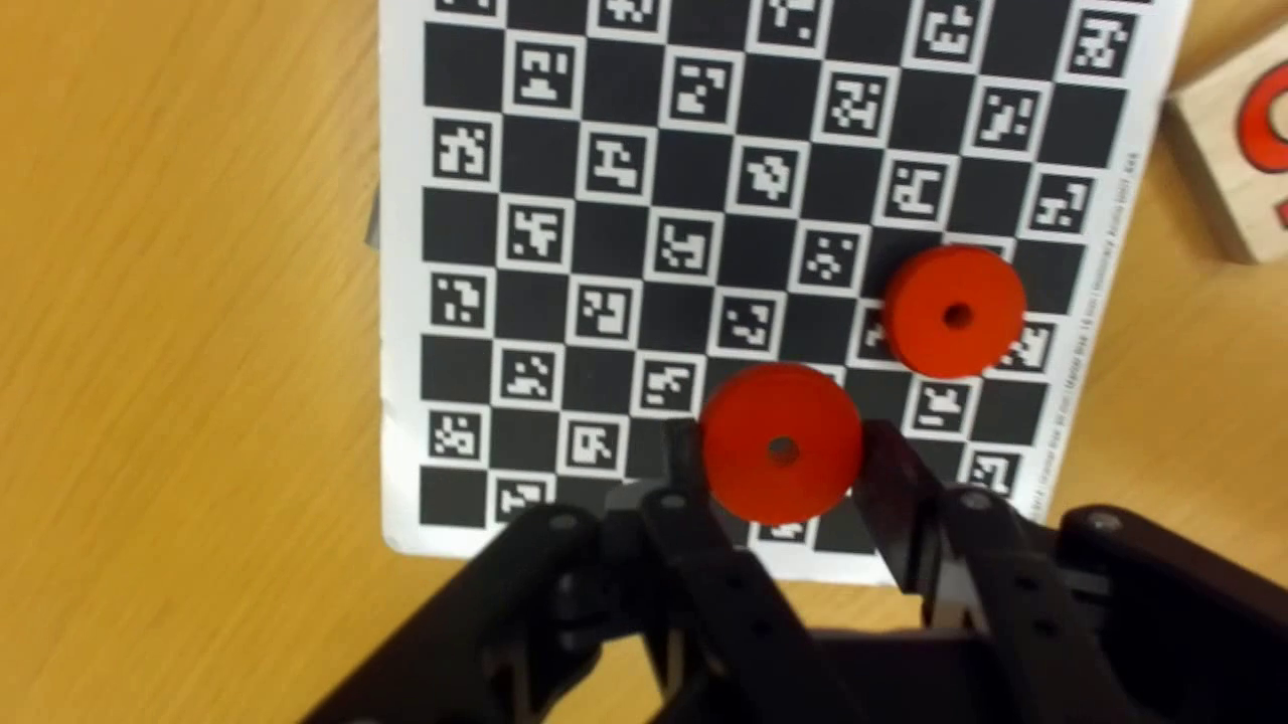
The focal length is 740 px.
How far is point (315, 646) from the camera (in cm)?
26.2
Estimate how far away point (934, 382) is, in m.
0.21
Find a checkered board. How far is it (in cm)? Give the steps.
Position in the image: (677, 167)
Edge pixels: (382, 278), (1110, 278)
Size in pixels = 1110 − 382 = 728 px
Real size ≈ 20.0 cm
Depth = focal length × real size / size in pixels = 740 × 20.0 / 728 = 20.3 cm
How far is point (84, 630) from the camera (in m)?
0.27
